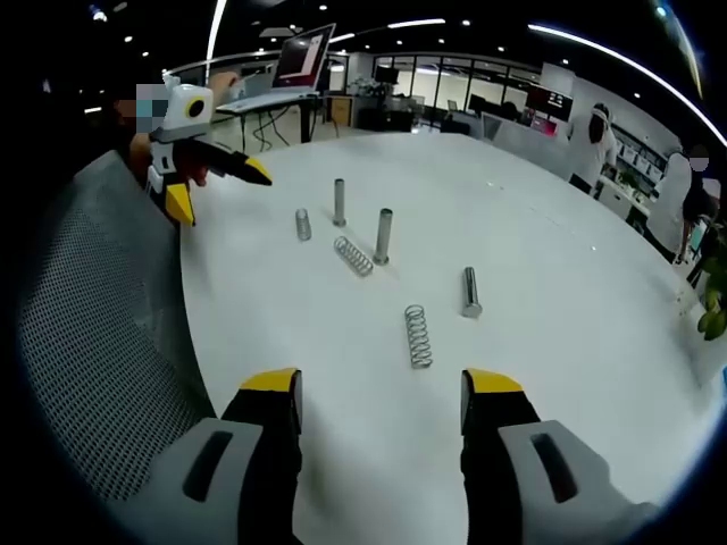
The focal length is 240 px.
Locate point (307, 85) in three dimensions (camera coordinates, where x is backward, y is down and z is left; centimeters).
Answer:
(-54.5, -55.2, 19.6)

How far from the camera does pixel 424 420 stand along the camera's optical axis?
13.3cm

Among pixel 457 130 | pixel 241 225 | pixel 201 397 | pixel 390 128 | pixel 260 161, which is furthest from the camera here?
pixel 390 128

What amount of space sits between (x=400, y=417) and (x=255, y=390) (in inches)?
3.88

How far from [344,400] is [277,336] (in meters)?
0.07

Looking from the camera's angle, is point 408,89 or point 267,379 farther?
point 408,89

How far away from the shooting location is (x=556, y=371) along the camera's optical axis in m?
0.15

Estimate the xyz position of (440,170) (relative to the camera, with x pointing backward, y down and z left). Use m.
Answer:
(-0.503, -0.227, -0.154)

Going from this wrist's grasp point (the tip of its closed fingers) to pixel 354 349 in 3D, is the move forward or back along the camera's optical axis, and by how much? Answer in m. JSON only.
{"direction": "forward", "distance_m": 0.047}

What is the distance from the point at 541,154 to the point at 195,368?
1367mm

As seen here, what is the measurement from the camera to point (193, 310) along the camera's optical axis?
7.13 inches

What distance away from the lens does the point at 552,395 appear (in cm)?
13.7

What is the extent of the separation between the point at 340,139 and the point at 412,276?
0.64 metres

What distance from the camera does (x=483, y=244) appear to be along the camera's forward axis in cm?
29.0

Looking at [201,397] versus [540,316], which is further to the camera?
[540,316]

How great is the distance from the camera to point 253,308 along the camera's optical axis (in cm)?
19.2

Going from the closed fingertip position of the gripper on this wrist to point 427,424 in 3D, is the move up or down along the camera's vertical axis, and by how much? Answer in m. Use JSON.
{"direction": "down", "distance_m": 0.039}

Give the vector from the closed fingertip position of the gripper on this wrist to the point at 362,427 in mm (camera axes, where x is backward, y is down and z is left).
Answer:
(-3, 38, 10)

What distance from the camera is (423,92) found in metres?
3.95

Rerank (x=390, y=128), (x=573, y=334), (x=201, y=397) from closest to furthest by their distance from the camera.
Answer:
(x=201, y=397) → (x=573, y=334) → (x=390, y=128)

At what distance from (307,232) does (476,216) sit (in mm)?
257

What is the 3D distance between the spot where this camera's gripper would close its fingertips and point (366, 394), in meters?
0.03

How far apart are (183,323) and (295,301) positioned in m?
0.13

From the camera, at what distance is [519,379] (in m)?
0.15

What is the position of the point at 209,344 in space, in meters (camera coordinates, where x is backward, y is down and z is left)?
(-0.159, 0.062, 0.135)

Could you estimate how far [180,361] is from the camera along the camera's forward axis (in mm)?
150

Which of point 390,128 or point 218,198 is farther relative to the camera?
point 390,128
